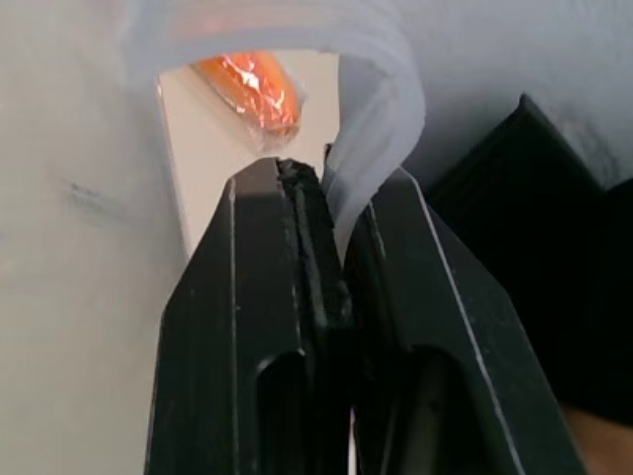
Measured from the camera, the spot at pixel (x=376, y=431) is 6.4 centimeters away.
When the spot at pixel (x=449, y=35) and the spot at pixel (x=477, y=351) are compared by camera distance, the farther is the spot at pixel (x=449, y=35).
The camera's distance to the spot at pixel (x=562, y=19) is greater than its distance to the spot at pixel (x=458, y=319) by 59.4 centimeters.
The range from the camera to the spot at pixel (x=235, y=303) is 6.0 centimeters.
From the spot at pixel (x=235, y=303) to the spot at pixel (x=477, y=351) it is 2.3 centimeters.
